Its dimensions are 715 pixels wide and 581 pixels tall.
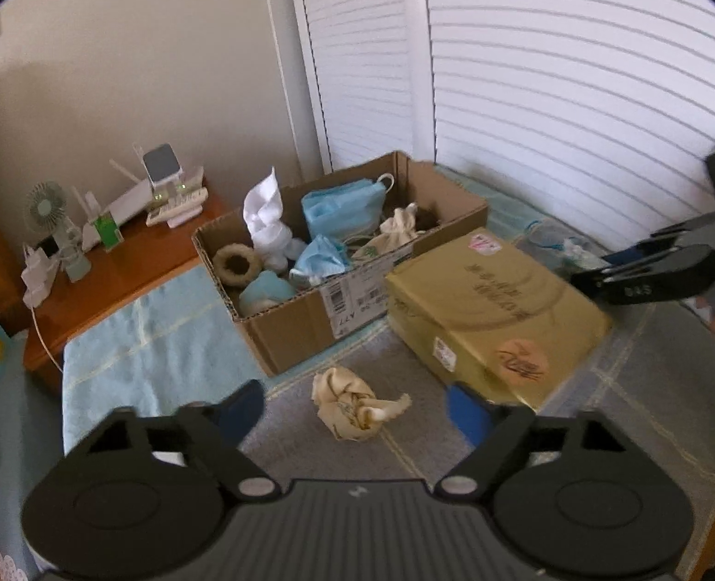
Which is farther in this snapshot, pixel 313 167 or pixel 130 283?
pixel 313 167

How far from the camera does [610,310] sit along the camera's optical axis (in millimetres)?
245

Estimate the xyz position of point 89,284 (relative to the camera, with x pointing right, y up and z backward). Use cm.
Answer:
(-49.4, 1.6, -49.2)

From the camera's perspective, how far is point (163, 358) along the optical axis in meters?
0.27

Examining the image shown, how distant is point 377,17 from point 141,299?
1.926 ft

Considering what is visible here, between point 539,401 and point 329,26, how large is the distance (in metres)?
0.80

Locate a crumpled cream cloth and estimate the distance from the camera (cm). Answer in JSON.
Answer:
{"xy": [350, 402], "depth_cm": 19.8}

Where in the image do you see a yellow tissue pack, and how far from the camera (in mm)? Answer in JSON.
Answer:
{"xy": [496, 307], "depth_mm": 193}

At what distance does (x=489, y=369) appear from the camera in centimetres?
16.9

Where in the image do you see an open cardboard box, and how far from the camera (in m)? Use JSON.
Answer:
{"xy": [293, 317], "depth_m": 0.220}

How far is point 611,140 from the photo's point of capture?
258 millimetres

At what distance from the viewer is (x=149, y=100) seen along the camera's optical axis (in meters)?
0.62

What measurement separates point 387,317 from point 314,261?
7.5cm

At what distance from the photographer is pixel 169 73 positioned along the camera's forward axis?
2.000 feet

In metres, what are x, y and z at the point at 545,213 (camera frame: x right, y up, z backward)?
(0.240, 0.100, -0.385)

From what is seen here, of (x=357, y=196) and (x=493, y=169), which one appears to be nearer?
(x=357, y=196)

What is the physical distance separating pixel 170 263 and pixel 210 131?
457mm

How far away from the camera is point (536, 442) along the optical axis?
78 mm

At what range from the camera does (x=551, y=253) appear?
0.30 metres

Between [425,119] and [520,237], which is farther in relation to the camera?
[425,119]

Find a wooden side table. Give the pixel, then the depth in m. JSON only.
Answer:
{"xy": [126, 270], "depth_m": 0.499}
